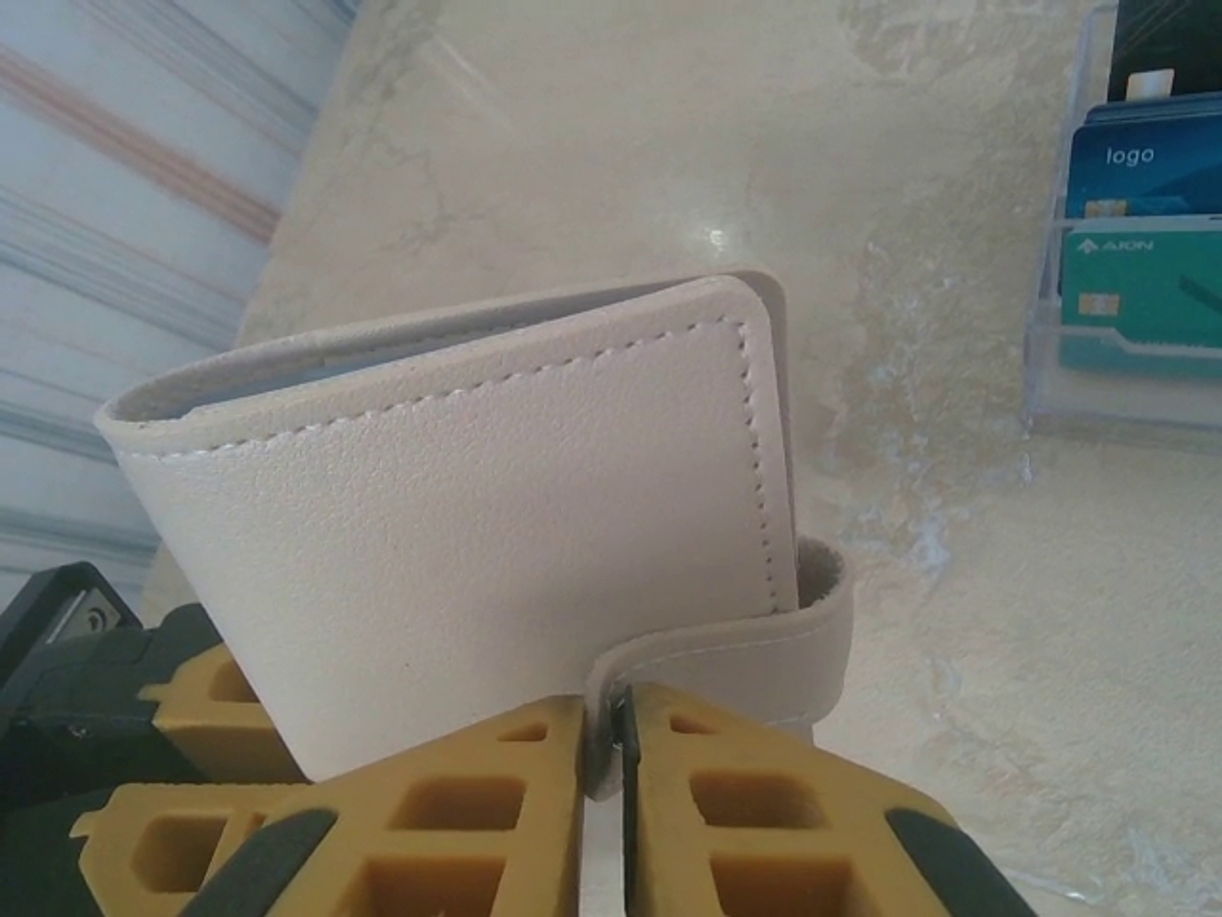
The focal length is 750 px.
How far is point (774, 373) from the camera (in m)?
0.074
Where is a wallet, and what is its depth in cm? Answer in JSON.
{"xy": [447, 516], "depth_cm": 8.0}
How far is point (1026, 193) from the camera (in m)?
0.289
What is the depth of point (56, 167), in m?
0.542
